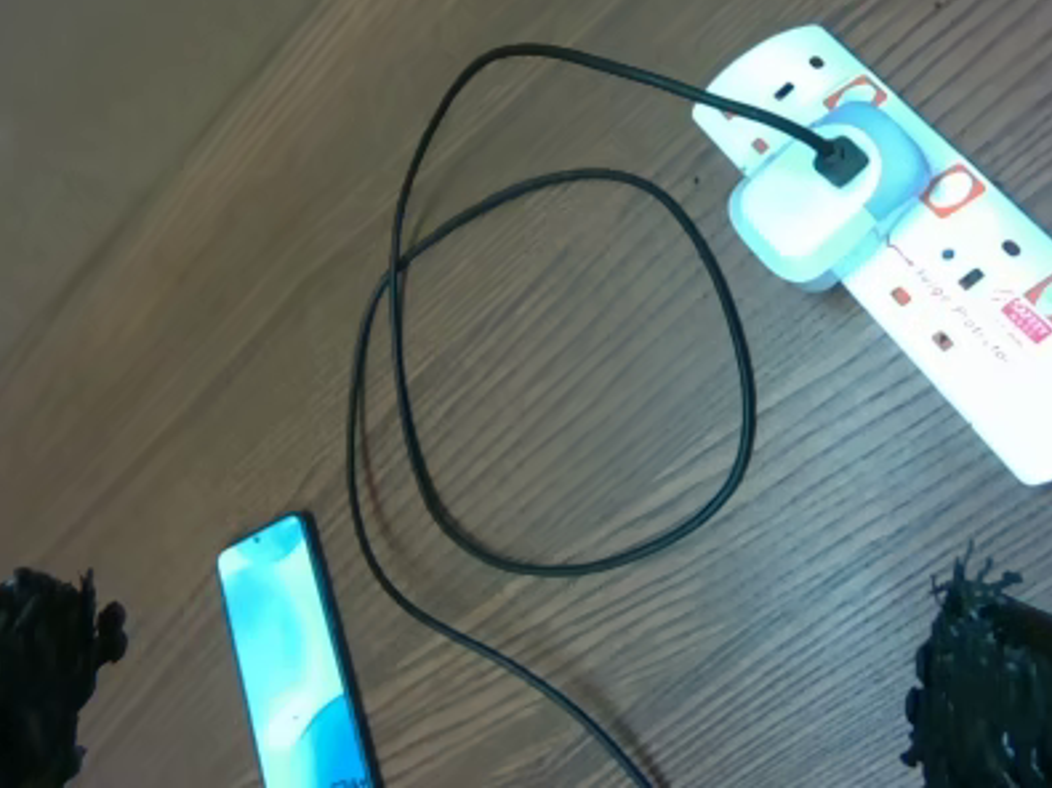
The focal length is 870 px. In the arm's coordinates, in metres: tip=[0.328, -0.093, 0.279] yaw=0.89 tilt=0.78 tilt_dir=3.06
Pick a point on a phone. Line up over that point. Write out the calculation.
Phone: at (278, 600)
Spot straight below the gripper: (876, 514)
Error right in the picture ≈ -0.317 m
Error up in the picture ≈ -0.056 m
Picture right, in the arm's axes = (cos(yaw), sin(yaw)) = (cos(0.89), sin(0.89)) = (0.629, 0.777)
Picture up, in the arm's axes = (-sin(yaw), cos(yaw)) = (-0.777, 0.629)
Move = error right × picture right + error up × picture up = -0.317 × (0.629, 0.777) + (-0.056) × (-0.777, 0.629) = (-0.156, -0.282) m
Goal = tip + move = (0.328, -0.093) + (-0.156, -0.282) = (0.172, -0.375) m
Length of the move = √((-0.156)² + (-0.282)²) = 0.322 m
Lined up already (within 0.02 m)? 0.322 ≥ 0.02, so no
